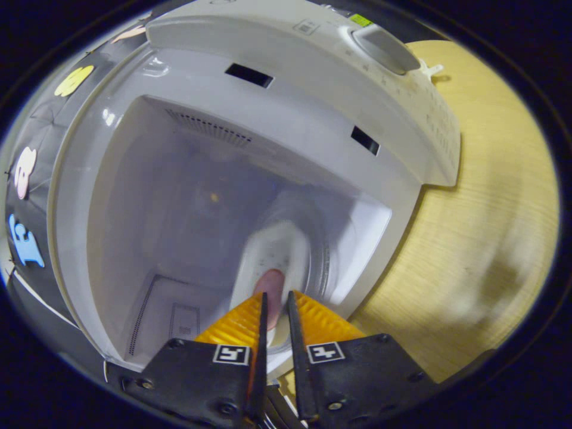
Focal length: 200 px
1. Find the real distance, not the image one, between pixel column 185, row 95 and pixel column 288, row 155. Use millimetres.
Just about 70 mm.
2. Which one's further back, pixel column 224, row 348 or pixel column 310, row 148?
That would be pixel column 310, row 148.
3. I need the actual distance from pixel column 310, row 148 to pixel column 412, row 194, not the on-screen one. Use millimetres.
Estimated: 101 mm.
